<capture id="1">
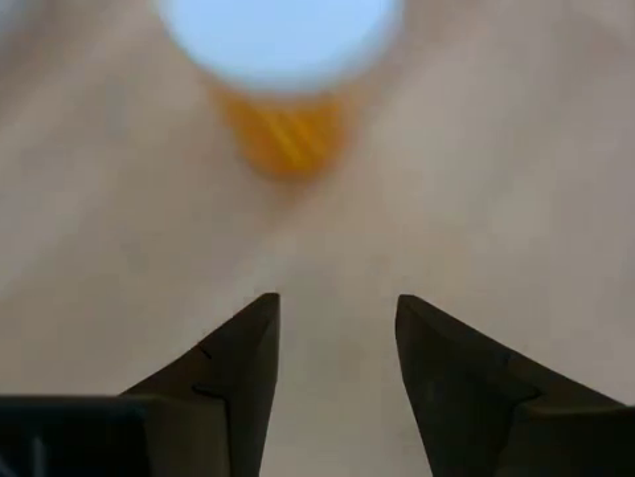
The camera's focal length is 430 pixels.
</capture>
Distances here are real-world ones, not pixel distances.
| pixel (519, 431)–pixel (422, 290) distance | 0.081 meters. |
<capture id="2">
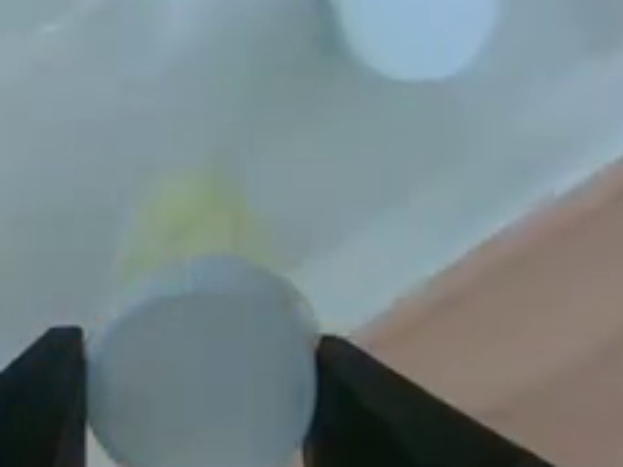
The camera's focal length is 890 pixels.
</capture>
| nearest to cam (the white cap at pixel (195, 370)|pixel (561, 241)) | The white cap at pixel (195, 370). |
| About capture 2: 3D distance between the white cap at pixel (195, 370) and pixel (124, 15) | 0.147 meters. |
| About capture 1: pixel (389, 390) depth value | 0.131 meters. |
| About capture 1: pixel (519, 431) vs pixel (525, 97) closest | Pixel (519, 431). |
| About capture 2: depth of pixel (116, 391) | 0.091 meters. |
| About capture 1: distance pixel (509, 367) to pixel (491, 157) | 0.094 meters. |
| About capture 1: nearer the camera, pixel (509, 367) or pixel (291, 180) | Pixel (509, 367). |
